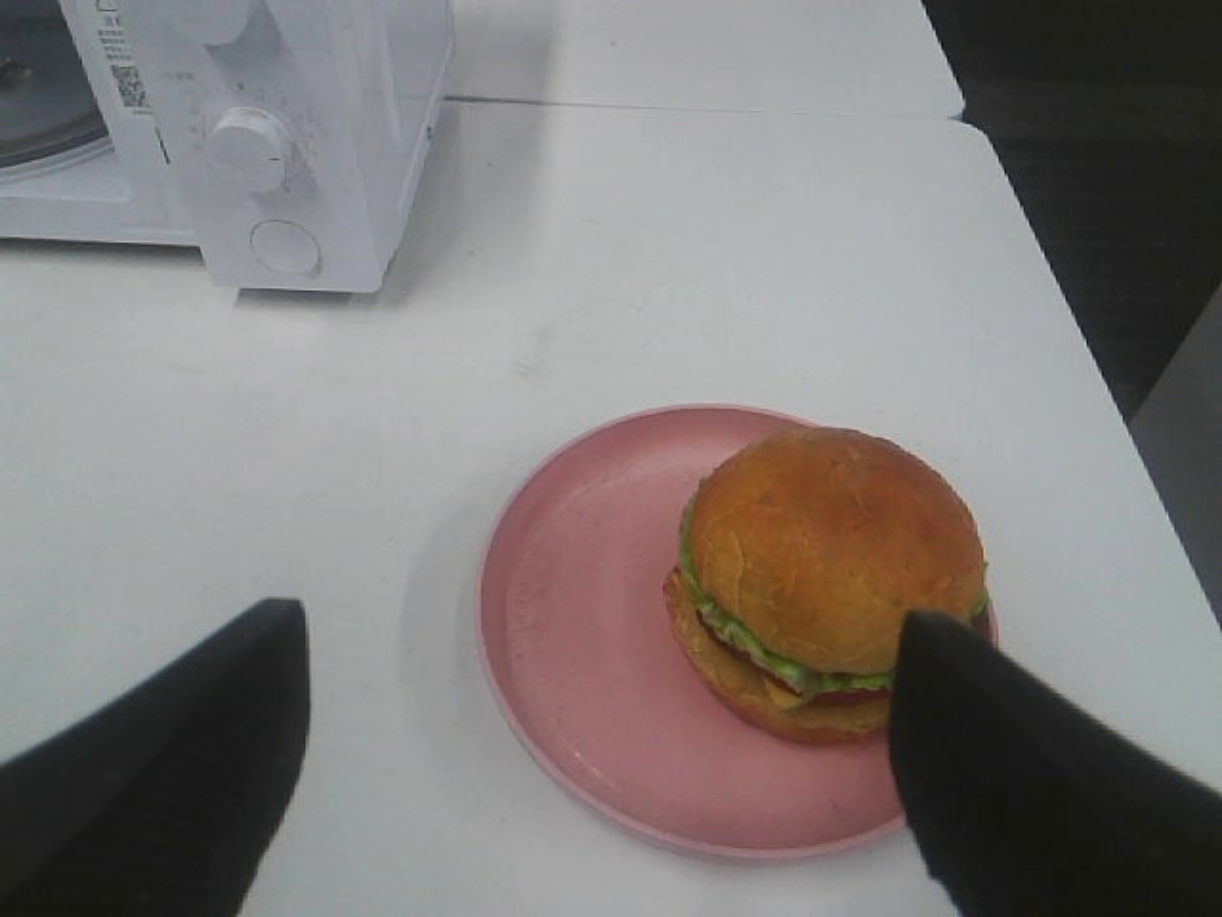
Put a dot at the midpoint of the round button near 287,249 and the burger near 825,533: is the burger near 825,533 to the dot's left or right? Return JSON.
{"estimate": "right"}
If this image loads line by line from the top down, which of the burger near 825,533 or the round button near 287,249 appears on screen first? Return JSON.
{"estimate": "the round button"}
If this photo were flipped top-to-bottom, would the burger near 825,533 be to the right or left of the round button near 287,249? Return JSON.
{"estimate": "right"}
